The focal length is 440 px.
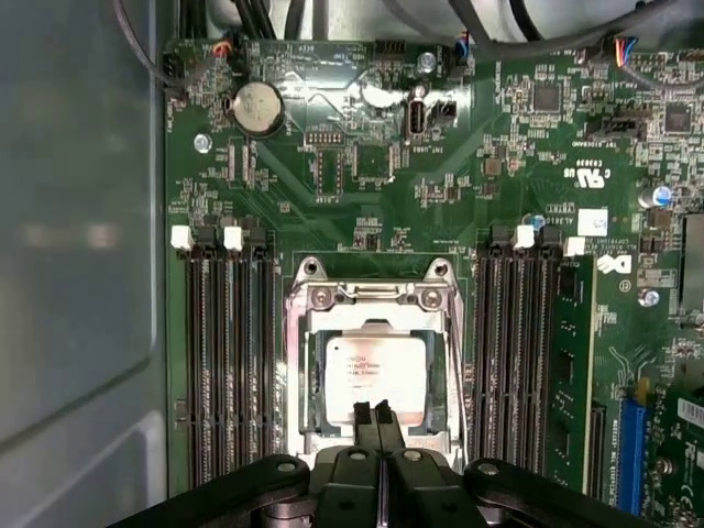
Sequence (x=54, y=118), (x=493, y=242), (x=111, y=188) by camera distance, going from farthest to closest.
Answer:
(x=493, y=242) → (x=111, y=188) → (x=54, y=118)

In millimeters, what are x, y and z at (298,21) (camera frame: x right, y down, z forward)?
(-23, -114, 196)

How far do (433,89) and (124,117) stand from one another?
0.122 m

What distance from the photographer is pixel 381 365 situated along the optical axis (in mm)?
182

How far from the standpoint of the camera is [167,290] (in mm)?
185

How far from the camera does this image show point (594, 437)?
0.184 meters

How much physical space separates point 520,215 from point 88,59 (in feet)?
0.554

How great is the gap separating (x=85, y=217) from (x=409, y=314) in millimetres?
122

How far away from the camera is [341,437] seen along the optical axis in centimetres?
18.4

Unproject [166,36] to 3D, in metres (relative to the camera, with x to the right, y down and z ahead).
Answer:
(-0.078, -0.100, 0.183)

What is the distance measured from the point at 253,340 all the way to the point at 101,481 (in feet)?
0.237

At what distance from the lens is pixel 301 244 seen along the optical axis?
18.7 cm

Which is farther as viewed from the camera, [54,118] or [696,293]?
[696,293]

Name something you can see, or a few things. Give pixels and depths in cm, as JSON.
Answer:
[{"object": "cpu cover", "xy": [374, 292], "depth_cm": 18.3}, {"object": "green motherboard", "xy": [362, 165], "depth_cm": 18.6}]

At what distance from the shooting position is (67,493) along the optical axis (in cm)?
12.6

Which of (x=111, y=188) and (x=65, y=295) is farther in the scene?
(x=111, y=188)

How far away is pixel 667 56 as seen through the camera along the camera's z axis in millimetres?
185

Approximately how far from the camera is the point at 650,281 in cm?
19.0
